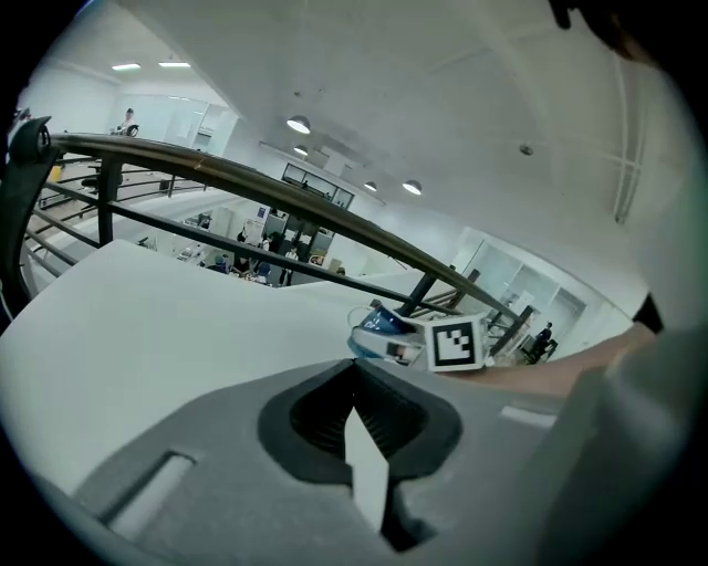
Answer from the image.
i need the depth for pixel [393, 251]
Maybe 24.2 inches.
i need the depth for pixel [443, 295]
Maybe 136.5 inches.
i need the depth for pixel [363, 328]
Maybe 10.4 inches.
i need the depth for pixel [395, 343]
Maybe 9.0 inches.
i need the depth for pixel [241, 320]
Maybe 11.8 inches.
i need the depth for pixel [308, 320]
Maybe 16.0 inches.
